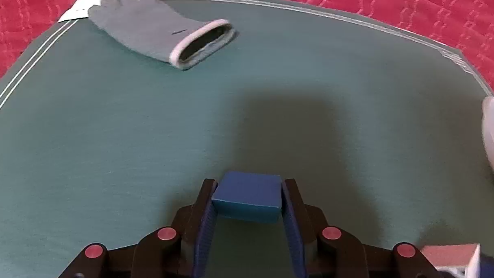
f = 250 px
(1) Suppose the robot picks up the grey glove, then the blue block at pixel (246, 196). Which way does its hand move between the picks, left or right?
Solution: Right.
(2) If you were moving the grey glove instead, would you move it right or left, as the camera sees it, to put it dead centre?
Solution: Right.
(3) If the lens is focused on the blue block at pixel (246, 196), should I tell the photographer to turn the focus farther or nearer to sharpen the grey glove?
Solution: Farther.
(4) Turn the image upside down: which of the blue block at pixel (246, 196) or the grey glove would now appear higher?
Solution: The blue block.
